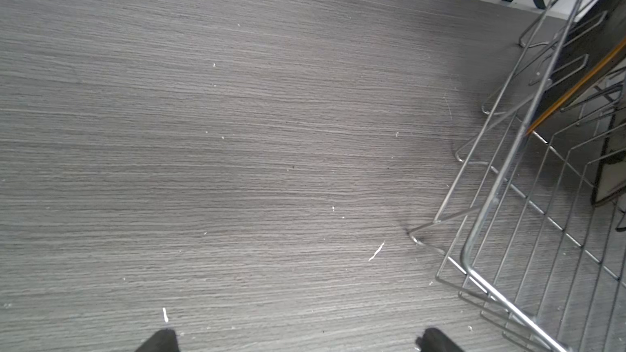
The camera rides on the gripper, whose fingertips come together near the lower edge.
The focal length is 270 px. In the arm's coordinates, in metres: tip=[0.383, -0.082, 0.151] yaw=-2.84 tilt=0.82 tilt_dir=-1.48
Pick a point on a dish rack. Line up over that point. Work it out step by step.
Dish rack: at (529, 253)
Going straight down, the gripper lands at: (254, 316)
Offset right in the image ≈ 0.293 m
Offset up in the image ≈ 0.053 m
Image right, in the arm's axes = (cos(yaw), sin(yaw)) = (cos(-2.84), sin(-2.84)) = (-0.955, -0.297)
Image up, in the arm's axes = (-sin(yaw), cos(yaw)) = (0.297, -0.955)
Move = offset right · image right + offset up · image up = 0.293 · (-0.955, -0.297) + 0.053 · (0.297, -0.955) = (-0.264, -0.138) m
Goal = tip + move = (0.383, -0.082) + (-0.264, -0.138) = (0.119, -0.220) m
Distance to move = √((-0.264)² + (-0.138)²) = 0.298 m
Lined up already (within 0.02 m)? 0.298 ≥ 0.02, so no
